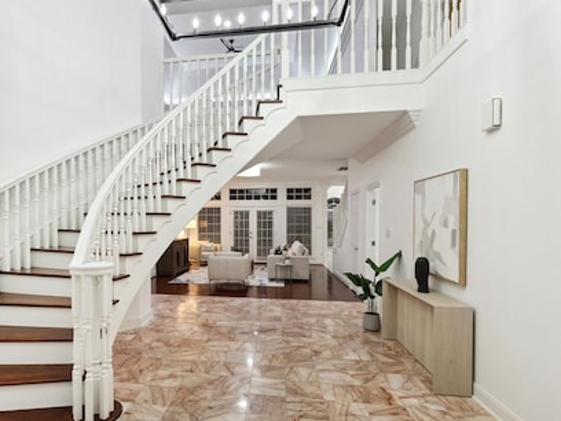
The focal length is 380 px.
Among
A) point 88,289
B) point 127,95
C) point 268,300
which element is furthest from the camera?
point 268,300

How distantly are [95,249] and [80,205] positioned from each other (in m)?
1.50

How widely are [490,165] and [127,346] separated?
12.3 feet

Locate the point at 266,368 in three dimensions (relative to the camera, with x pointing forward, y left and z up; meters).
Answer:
(3.52, 0.15, -1.47)

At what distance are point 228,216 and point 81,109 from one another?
8157mm

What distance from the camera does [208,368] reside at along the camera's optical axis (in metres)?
3.44

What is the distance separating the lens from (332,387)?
10.5 feet

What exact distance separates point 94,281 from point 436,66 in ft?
12.0

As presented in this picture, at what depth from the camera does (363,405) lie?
291 centimetres

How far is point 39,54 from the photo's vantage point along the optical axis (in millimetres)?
3530

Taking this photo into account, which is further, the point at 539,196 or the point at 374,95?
the point at 374,95

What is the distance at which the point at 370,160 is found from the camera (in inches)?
259

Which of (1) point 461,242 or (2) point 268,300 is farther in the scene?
(2) point 268,300

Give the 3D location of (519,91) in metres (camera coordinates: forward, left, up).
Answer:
(2.75, -1.47, 0.74)

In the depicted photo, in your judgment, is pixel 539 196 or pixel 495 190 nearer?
pixel 539 196

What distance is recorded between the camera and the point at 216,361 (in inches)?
143

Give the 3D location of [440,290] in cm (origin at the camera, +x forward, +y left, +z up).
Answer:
(383, -145, -76)

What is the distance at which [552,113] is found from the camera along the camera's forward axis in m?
2.44

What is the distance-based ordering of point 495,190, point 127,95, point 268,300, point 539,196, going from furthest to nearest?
1. point 268,300
2. point 127,95
3. point 495,190
4. point 539,196

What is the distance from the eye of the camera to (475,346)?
3.22m

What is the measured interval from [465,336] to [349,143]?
3.60 metres

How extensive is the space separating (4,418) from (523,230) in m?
3.29

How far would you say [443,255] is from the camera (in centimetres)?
368
